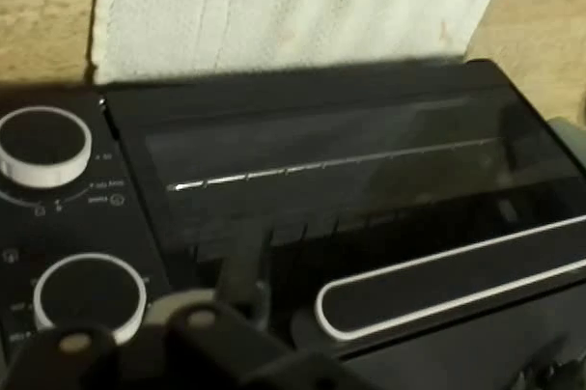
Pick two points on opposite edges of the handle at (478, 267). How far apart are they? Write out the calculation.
Real size ≈ 2.9 cm
Edge pixels: (472, 244), (487, 299)
Size in the image = √((487 - 472)² + (299 - 244)²) = 57 px
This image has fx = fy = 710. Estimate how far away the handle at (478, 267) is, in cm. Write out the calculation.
Distance from the camera = focal length × real size / size in the image = 710 × 2.9 / 57 = 36.1 cm
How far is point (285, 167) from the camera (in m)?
0.40
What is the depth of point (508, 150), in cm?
47.7
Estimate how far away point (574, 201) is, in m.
0.46
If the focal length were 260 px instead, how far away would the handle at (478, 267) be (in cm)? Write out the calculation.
Distance from the camera = focal length × real size / size in the image = 260 × 2.9 / 57 = 13.2 cm
